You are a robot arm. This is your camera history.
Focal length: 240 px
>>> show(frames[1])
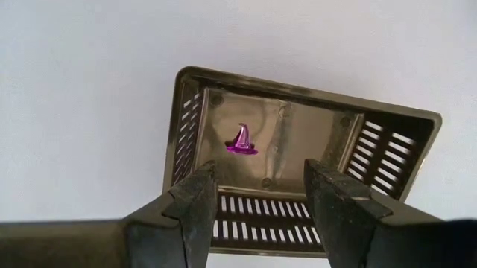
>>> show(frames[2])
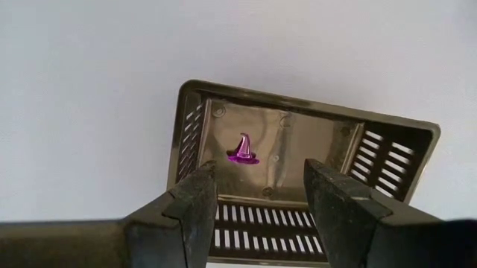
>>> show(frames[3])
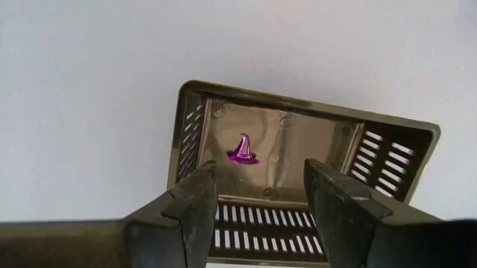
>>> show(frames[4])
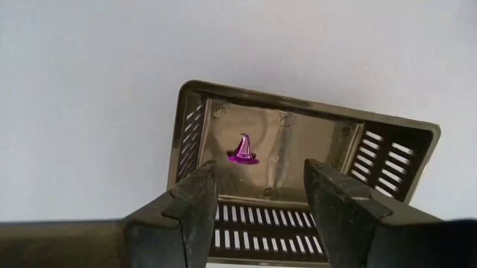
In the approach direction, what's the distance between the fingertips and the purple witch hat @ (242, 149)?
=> 71 millimeters more.
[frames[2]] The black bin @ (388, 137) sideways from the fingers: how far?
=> My estimate is 94 millimeters to the right.
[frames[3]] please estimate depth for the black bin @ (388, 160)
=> Somewhere near 168 millimeters.
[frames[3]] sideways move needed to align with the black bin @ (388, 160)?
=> Should be 94 millimeters to the right.
